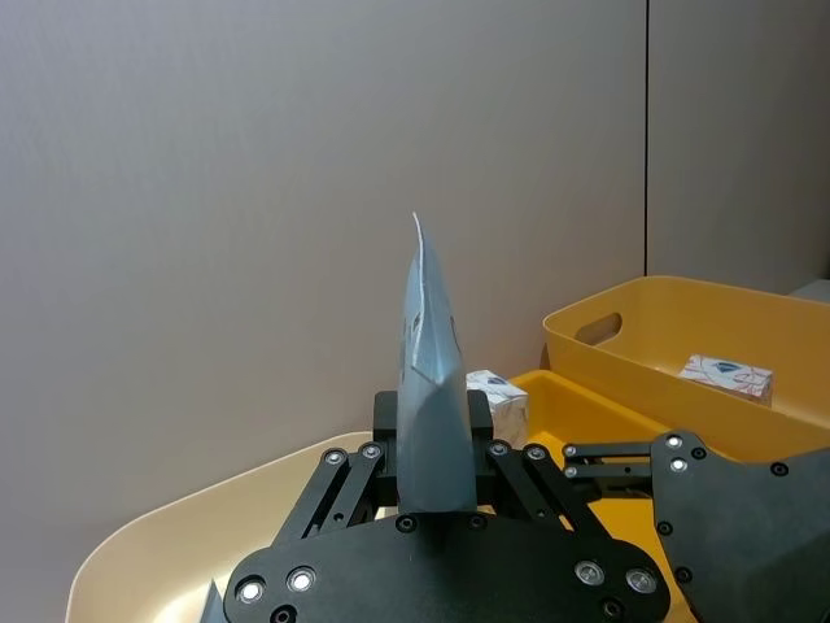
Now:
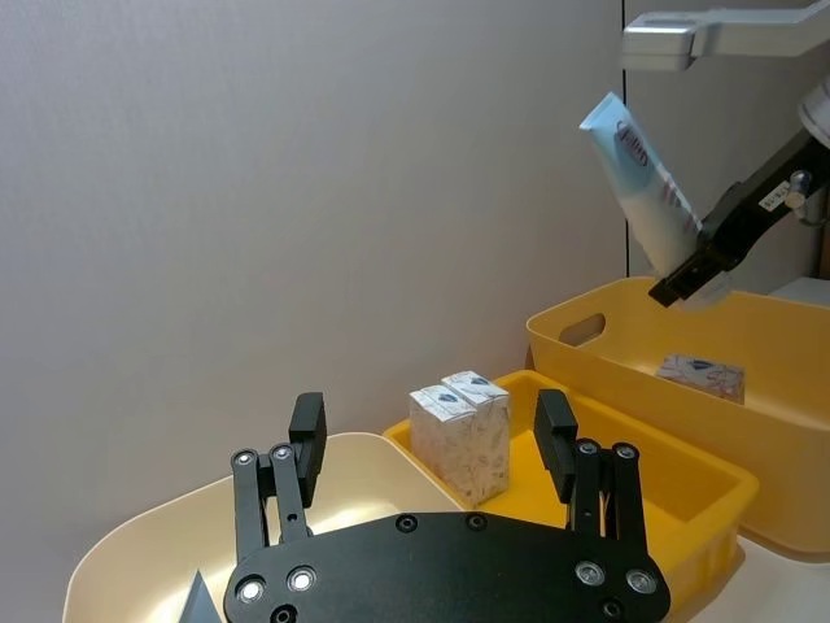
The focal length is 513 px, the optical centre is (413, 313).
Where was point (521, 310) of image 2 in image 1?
[538, 309]
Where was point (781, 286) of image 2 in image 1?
[798, 287]
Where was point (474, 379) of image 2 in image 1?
[490, 379]
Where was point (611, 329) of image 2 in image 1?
[628, 328]
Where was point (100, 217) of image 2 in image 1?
[111, 206]
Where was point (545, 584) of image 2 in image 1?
on the gripper
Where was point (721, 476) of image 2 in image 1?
hidden
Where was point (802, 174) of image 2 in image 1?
out of view
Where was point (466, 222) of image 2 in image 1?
[484, 217]
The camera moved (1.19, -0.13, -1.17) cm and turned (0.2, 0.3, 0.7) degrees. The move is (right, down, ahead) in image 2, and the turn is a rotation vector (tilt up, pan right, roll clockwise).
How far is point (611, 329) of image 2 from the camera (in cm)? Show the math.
In image 1: (628, 328)
Lens distortion: small
Without the rotation = (628, 328) rotated by (-0.2, -0.3, -0.7) degrees = (625, 327)
Parallax in x = 625 − 611 = 14 px
Pixels from centre = 625 − 413 = 212 px
Depth = (focal length × move right − pixels from centre × move ahead) ÷ parallax = (513 × 1.19 − 212 × (-1.17)) ÷ 14 = (610.47 − (-248.04)) ÷ 14 = 858.51 ÷ 14 = 61.3 cm
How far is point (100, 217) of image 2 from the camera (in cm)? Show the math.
In image 1: (111, 206)
Lens distortion: small
Without the rotation = (111, 206) rotated by (-0.2, -0.3, -0.7) degrees = (106, 211)
Parallax in x = 106 − 100 = 6 px, too small to triangulate
Depth by eye ≈ 34.0 cm
